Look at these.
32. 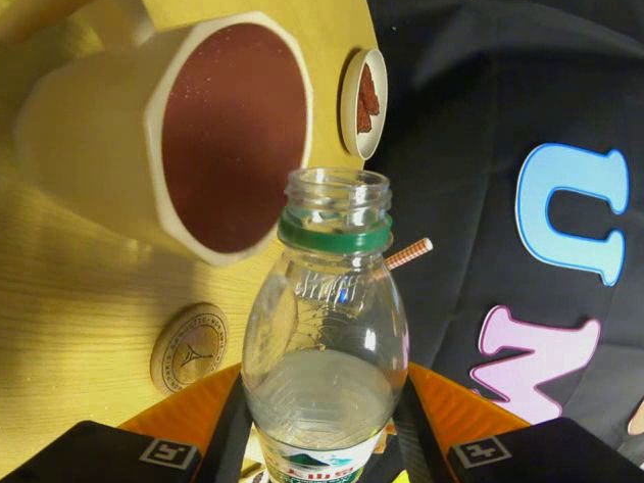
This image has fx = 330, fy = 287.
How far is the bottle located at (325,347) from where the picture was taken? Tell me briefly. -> The depth at the bottle located at (325,347) is 3.7in.
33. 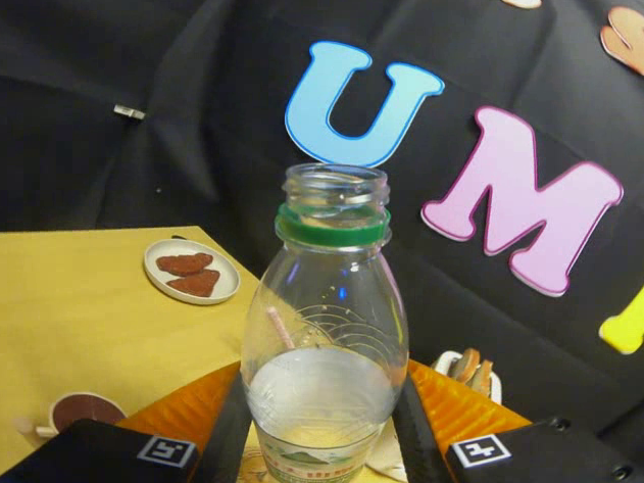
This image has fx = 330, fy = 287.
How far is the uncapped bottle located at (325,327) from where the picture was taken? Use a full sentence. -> The camera sees the uncapped bottle located at (325,327) at a depth of 3.8in.
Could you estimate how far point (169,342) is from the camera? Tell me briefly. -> In this image, the depth of point (169,342) is roughly 18.4in.
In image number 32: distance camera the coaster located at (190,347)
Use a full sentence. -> Seen from the camera, the coaster located at (190,347) lies at a depth of 9.1in.
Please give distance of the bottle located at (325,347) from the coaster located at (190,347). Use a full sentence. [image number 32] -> The bottle located at (325,347) and the coaster located at (190,347) sit about 7.1in from each other.
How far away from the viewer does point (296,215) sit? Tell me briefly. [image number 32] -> The distance between the lens and point (296,215) is 3.6in.
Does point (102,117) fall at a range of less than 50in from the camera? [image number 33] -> yes
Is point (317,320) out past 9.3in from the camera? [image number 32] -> no
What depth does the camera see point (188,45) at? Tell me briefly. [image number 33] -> Point (188,45) lies at roughly 33.0in from the camera.
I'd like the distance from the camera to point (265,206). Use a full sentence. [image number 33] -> Relative to the camera, point (265,206) sits at a depth of 31.4in.
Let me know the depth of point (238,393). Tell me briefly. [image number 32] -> From the lens, point (238,393) is about 4.4in away.
